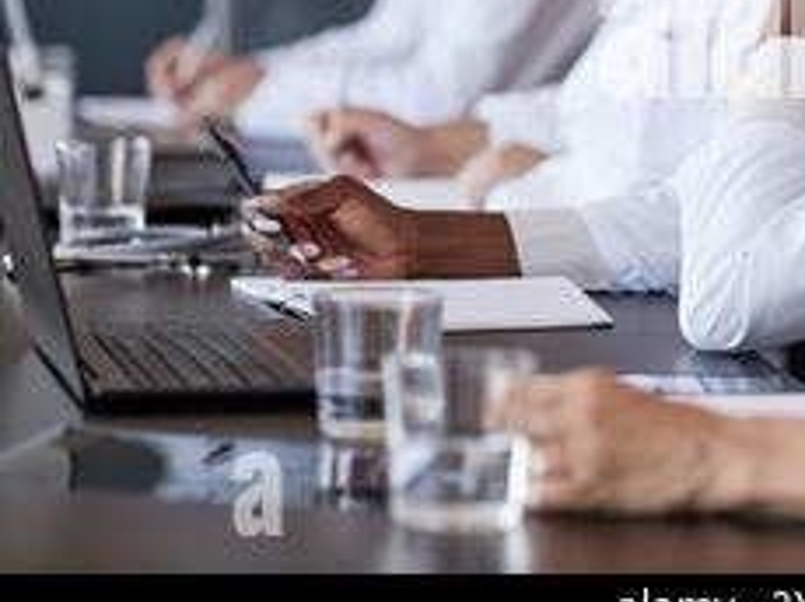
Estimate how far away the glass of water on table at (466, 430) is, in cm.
329.8
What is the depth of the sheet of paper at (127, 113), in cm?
731.3
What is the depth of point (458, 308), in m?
4.12
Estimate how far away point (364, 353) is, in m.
3.49
